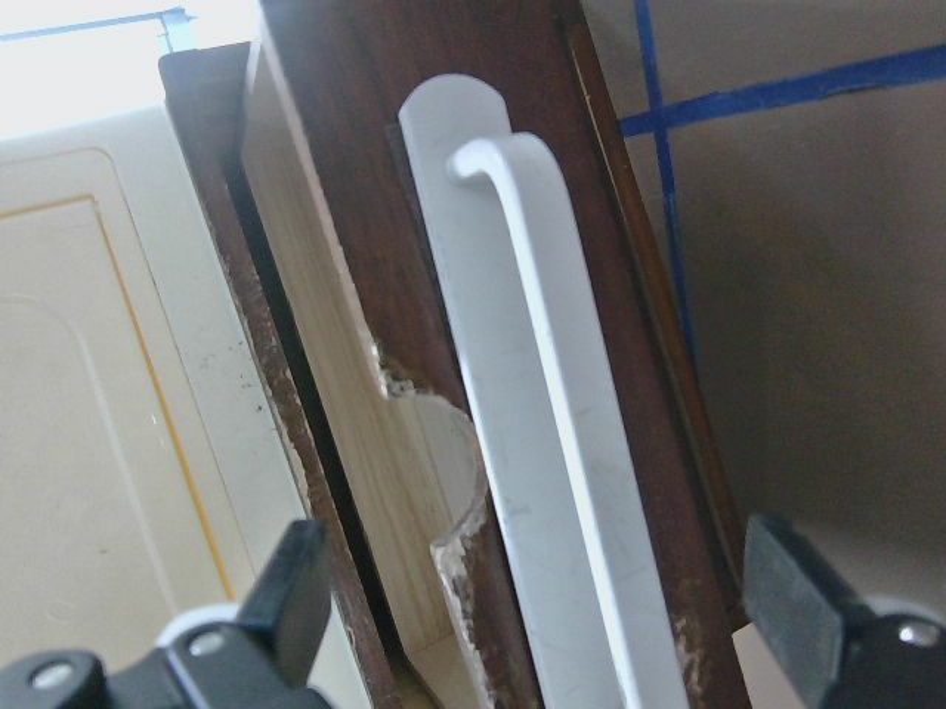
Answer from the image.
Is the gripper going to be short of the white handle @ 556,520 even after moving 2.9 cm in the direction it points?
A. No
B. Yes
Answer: A
